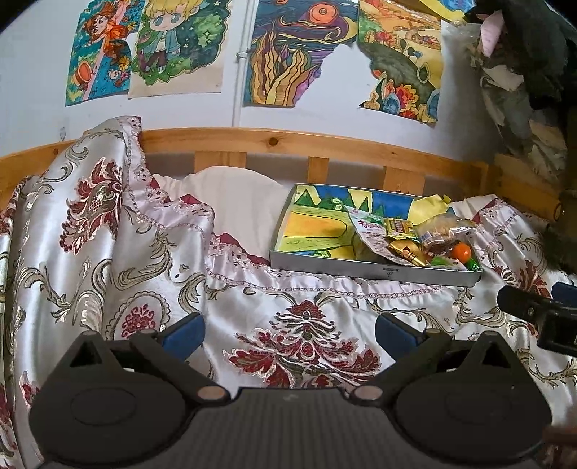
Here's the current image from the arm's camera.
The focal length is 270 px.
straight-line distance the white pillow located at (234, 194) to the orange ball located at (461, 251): 16 in
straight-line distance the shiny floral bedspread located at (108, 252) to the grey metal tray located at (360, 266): 13 in
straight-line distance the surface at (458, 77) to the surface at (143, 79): 33 in
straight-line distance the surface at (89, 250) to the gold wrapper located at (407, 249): 16 in
